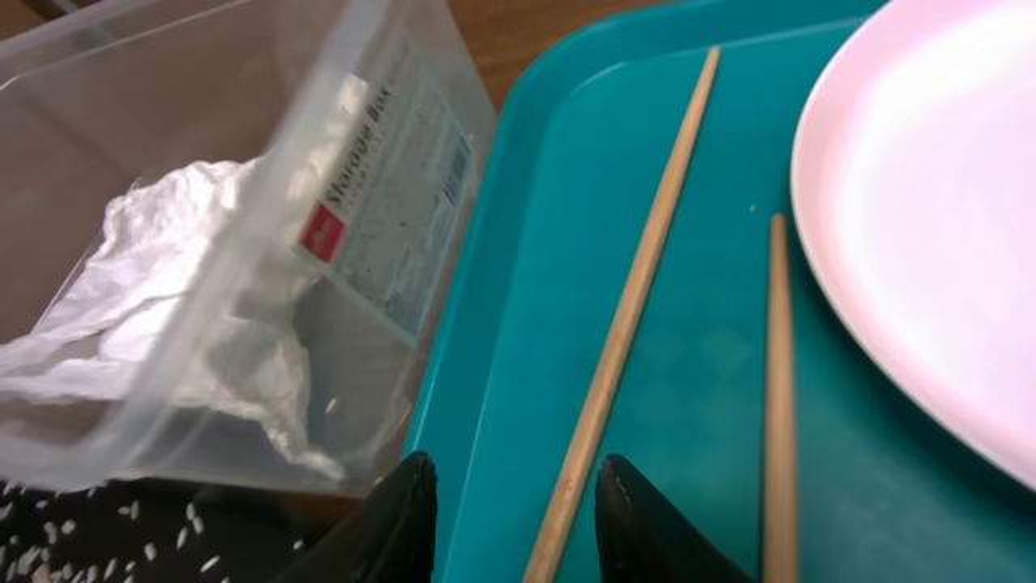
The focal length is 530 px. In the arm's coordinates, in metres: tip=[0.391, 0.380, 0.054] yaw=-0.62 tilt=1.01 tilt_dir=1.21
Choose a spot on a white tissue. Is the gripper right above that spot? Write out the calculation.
White tissue: pixel (67, 365)
Going straight down, the gripper lands at: (598, 522)
Gap right in the picture ≈ -0.148 m
Gap up in the picture ≈ 0.044 m
Picture right, in the arm's axes = (cos(yaw), sin(yaw)) = (cos(-0.62), sin(-0.62)) = (0.814, -0.581)
Picture up, in the arm's axes = (-sin(yaw), cos(yaw)) = (0.581, 0.814)
Move = gap right · picture right + gap up · picture up = -0.148 · (0.814, -0.581) + 0.044 · (0.581, 0.814) = (-0.095, 0.122) m
Goal = tip + move = (0.391, 0.380) + (-0.095, 0.122) = (0.296, 0.502) m
Length of the move = √((-0.095)² + 0.122²) = 0.155 m
Lined up (within 0.02 m)? 0.155 ≥ 0.02, so no
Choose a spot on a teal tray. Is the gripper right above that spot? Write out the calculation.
Teal tray: pixel (915, 512)
Going straight down, the gripper lands at: (598, 522)
Gap right in the picture ≈ 0.074 m
Gap up in the picture ≈ 0.000 m
Picture right, in the arm's axes = (cos(yaw), sin(yaw)) = (cos(-0.62), sin(-0.62)) = (0.814, -0.581)
Picture up, in the arm's axes = (-sin(yaw), cos(yaw)) = (0.581, 0.814)
Move = gap right · picture right + gap up · picture up = 0.074 · (0.814, -0.581) + 0.000 · (0.581, 0.814) = (0.060, -0.043) m
Goal = tip + move = (0.391, 0.380) + (0.060, -0.043) = (0.451, 0.337) m
Length of the move = √(0.060² + (-0.043)²) = 0.074 m
Lined up (within 0.02 m)? 0.074 ≥ 0.02, so no
